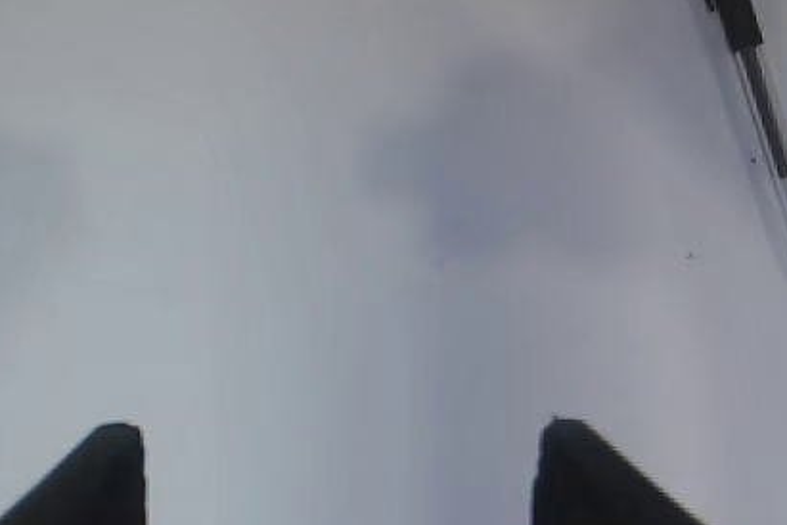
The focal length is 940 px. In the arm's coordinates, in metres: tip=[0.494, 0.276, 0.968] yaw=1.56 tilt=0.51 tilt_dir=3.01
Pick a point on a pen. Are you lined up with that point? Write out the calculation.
Pen: pixel (753, 62)
Where the gripper would land: (294, 416)
Error right in the picture ≈ 0.156 m
Error up in the picture ≈ 0.121 m
Picture right, in the arm's axes = (cos(yaw), sin(yaw)) = (cos(1.56), sin(1.56)) = (0.011, 1.000)
Picture up, in the arm's axes = (-sin(yaw), cos(yaw)) = (-1.000, 0.011)
Move = error right × picture right + error up × picture up = 0.156 × (0.011, 1.000) + 0.121 × (-1.000, 0.011) = (-0.119, 0.157) m
Goal = tip + move = (0.494, 0.276) + (-0.119, 0.157) = (0.375, 0.433) m
Length of the move = √((-0.119)² + 0.157²) = 0.197 m
Lined up (within 0.02 m)? 0.197 ≥ 0.02, so no
